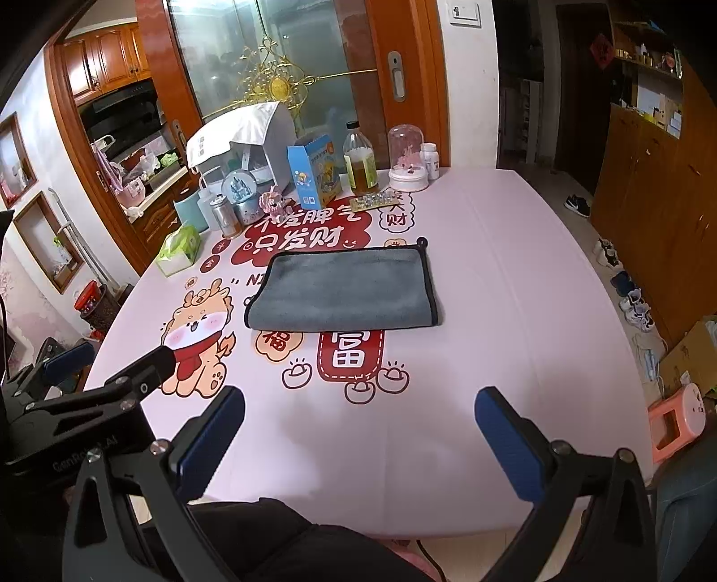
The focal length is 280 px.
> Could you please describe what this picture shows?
A grey cloth with dark edging lies on a pink table covering with cartoon and Chinese character prints, in a home with assorted items at the back of the table and black gripper arms in the foreground.
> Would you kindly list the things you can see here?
I can see a table with a printed pink cover, a grey cloth, a green tissue pack, a blue box, bottles, a glass dome, shoes, wooden cabinets, a pink stool and black gripper arms.
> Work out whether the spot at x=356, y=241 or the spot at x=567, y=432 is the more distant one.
Comparing the spot at x=567, y=432 and the spot at x=356, y=241, the more distant object is the spot at x=356, y=241.
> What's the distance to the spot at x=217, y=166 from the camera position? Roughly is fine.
From the look of it, the spot at x=217, y=166 is 603 mm from the camera.
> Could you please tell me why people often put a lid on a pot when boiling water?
A lid traps heat and steam, so the water comes to a boil faster and uses less energy.
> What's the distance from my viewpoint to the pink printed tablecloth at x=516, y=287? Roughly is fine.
The distance between the camera and the pink printed tablecloth at x=516, y=287 comes out to 408 mm.
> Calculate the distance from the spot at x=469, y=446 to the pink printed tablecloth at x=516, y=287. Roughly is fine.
The 3D distance between the spot at x=469, y=446 and the pink printed tablecloth at x=516, y=287 comes to 275 mm.
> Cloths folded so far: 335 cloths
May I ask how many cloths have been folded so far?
335 cloths
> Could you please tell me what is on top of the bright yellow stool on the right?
The stool on the right is actually pink, not yellow, and nothing is clearly visible resting on it.
